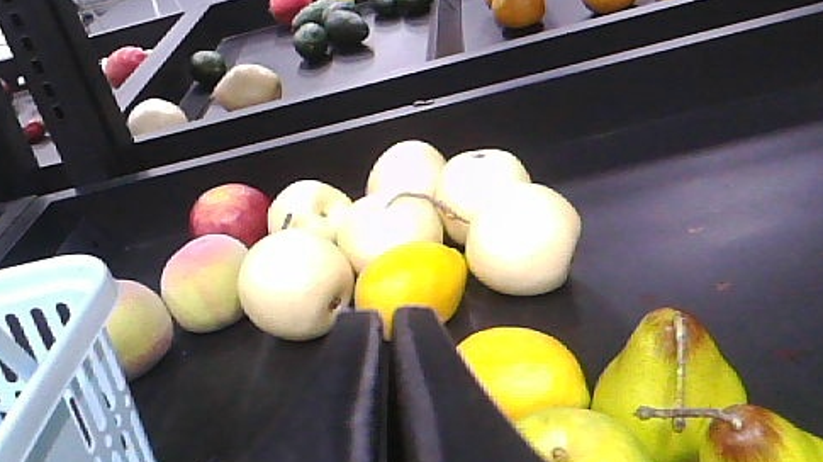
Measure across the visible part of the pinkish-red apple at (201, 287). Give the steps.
True span ≈ 7.9 cm
Edges: (198, 332), (206, 235)
Span in pixels = √((206 - 198)² + (332 - 235)²) = 97 px
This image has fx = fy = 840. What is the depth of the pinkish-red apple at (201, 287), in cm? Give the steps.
Distance = focal length · true span / span in pixels = 840 · 7.9 / 97 = 68.4 cm
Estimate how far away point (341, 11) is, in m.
1.33
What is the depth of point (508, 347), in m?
0.47
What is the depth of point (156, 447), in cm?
57.0
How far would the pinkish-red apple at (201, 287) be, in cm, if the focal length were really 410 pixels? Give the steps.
Distance = focal length · true span / span in pixels = 410 · 7.9 / 97 = 33.4 cm
